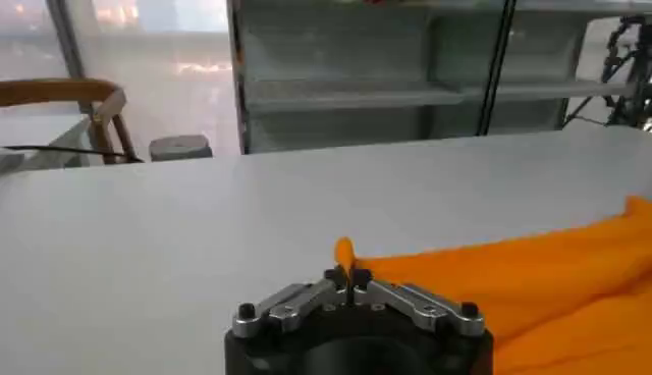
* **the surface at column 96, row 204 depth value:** 0.400 metres
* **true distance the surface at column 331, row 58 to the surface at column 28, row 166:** 1.265 metres
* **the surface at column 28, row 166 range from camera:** 0.518 metres
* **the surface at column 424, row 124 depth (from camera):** 1.762 metres
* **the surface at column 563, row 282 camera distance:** 0.269 metres
